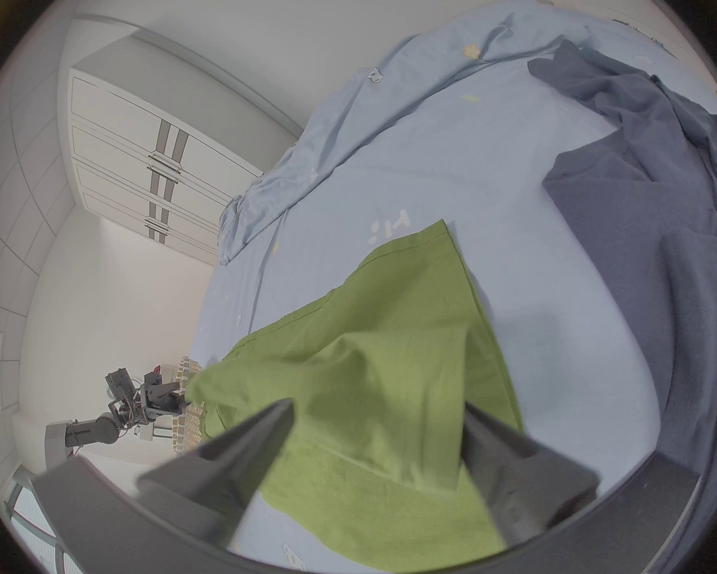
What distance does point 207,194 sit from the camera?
1120 mm

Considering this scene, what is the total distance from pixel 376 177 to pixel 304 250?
0.157 meters

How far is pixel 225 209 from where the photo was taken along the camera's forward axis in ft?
3.051

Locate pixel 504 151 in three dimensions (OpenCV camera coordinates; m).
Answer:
(0.137, -0.130, 0.152)

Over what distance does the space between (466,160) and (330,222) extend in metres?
0.201

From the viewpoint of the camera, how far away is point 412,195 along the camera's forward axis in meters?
0.211

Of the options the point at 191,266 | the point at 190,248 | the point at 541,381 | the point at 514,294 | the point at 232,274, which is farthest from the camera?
the point at 191,266

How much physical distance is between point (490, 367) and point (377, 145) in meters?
0.353

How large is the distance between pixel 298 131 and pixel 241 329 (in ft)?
4.697

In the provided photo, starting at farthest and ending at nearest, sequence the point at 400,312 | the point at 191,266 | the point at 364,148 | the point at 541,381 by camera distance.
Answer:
the point at 191,266 > the point at 364,148 > the point at 400,312 > the point at 541,381

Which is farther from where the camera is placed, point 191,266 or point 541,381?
point 191,266

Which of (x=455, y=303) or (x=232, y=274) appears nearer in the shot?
(x=455, y=303)

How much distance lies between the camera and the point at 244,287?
19.23 inches

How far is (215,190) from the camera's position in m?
1.101

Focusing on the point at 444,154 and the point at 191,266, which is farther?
the point at 191,266

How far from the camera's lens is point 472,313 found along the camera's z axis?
0.126 m

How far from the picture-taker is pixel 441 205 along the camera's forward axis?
18.1 cm

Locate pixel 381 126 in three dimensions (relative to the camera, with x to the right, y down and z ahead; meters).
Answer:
(0.039, -0.283, 0.313)

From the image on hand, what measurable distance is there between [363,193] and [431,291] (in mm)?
190

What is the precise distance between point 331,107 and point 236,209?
708 mm

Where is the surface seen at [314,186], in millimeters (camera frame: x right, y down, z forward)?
(-94, -214, 412)

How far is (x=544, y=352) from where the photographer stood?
0.091 metres

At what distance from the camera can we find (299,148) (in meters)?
0.453
